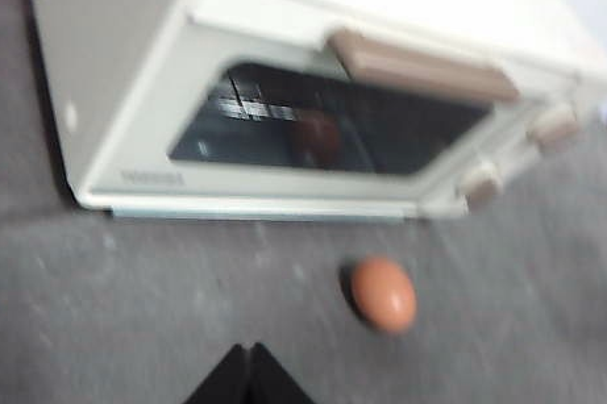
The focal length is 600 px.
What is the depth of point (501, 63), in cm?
36.2
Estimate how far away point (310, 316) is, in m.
0.437
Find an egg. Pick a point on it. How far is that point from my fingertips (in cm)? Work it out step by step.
Where the fingertips would meet: at (254, 360), depth ≈ 12.3 cm
Egg: at (381, 287), depth ≈ 44.9 cm
Ahead = object depth - fingertip depth = 44.9 - 12.3 = 32.6 cm
Right of the fingertips ≈ 9.8 cm
Down from the fingertips ≈ 2.4 cm
Total distance = √(ahead² + right² + down²) = √(32.6² + 9.8² + 2.4²) = 34.1 cm
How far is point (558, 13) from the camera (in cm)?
44.0
